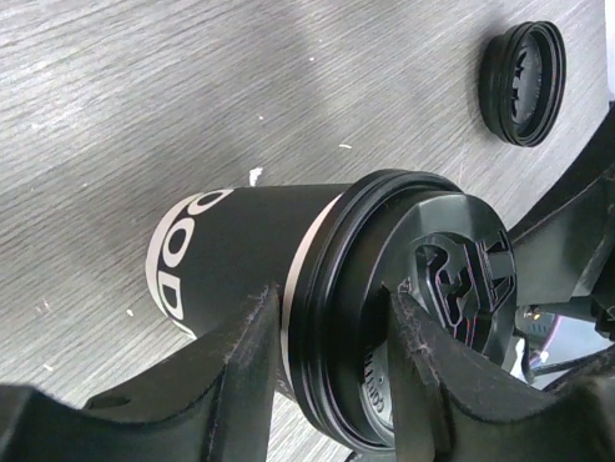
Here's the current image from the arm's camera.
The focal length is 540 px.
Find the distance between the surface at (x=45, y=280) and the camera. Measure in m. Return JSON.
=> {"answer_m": 0.195}
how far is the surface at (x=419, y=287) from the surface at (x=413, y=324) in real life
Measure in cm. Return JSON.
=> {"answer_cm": 4.3}
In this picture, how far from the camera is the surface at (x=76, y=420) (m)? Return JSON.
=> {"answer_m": 0.042}
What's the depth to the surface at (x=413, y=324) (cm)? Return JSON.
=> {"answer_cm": 11.3}
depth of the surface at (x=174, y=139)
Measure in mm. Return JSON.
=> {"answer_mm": 224}
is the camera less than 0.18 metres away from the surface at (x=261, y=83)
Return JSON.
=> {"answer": false}
